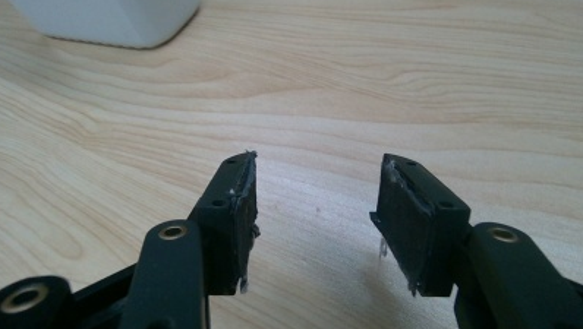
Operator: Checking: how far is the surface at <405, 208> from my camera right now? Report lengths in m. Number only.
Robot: 0.085
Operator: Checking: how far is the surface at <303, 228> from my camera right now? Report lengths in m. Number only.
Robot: 0.136
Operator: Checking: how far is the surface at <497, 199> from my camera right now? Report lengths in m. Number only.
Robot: 0.129
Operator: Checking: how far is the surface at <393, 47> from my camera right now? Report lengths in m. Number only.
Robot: 0.192
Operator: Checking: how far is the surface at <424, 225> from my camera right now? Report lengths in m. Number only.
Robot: 0.075
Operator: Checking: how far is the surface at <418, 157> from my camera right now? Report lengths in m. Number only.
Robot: 0.146
